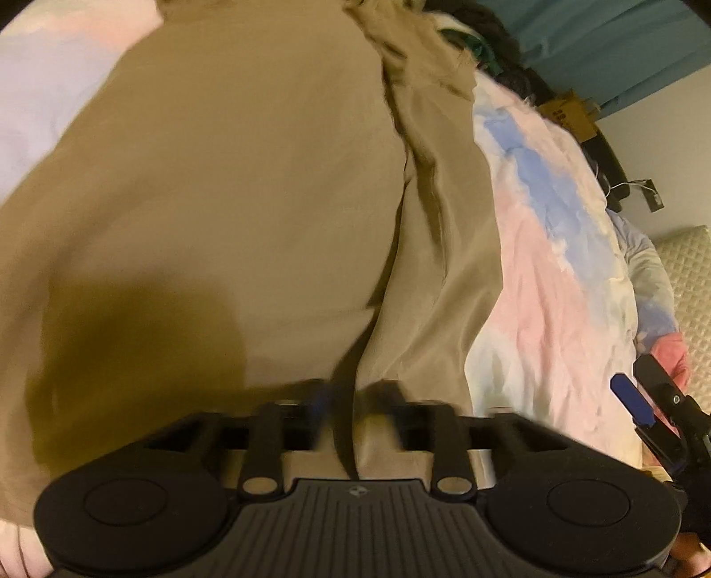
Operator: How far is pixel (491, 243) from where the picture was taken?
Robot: Looks like 262mm.
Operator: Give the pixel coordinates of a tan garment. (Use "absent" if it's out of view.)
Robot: (221, 200)
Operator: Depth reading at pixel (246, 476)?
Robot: Maybe 64mm.
